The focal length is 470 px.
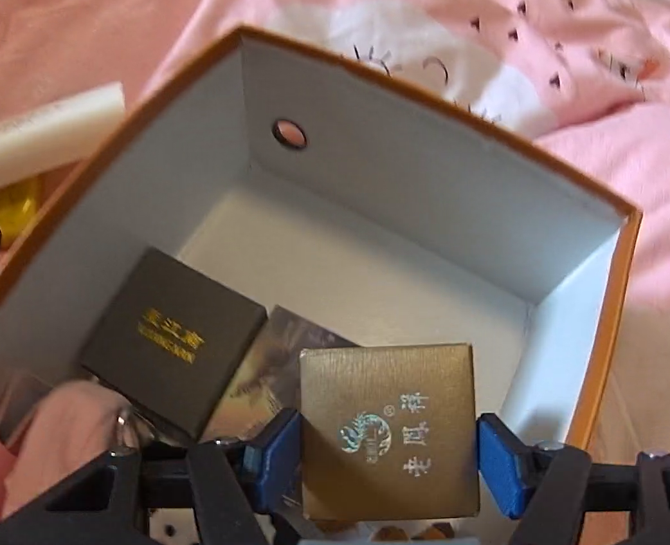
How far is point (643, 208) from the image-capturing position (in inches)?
10.65

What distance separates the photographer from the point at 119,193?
20.2 cm

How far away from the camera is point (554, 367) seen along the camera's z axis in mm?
212

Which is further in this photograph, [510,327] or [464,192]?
[510,327]

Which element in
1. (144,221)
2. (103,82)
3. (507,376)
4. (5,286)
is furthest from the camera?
(103,82)

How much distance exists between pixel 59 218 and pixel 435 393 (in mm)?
154

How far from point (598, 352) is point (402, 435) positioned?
0.10 m

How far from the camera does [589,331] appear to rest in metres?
0.19

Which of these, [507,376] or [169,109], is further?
[507,376]

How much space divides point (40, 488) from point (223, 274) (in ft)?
0.54

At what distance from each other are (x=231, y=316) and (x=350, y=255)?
0.09m

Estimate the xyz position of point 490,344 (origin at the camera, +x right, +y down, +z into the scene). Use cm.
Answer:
(9.2, 4.3, 27.7)

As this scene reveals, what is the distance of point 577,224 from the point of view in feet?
0.71

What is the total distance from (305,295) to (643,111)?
12.64 inches

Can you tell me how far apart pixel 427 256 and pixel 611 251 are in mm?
118

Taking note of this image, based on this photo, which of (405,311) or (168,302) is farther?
(405,311)

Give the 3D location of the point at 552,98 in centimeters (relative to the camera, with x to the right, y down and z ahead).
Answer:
(16.9, -14.2, 34.2)

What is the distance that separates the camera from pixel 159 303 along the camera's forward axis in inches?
9.38

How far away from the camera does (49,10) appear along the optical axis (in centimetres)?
30.1

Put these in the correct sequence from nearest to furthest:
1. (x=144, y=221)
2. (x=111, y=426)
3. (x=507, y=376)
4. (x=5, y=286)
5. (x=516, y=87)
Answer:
(x=5, y=286) < (x=111, y=426) < (x=144, y=221) < (x=507, y=376) < (x=516, y=87)

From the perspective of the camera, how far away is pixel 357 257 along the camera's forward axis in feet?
0.96

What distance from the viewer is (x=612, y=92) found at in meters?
0.36

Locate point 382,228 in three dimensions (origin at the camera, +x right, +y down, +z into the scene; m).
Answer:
(0.030, -0.028, 0.303)
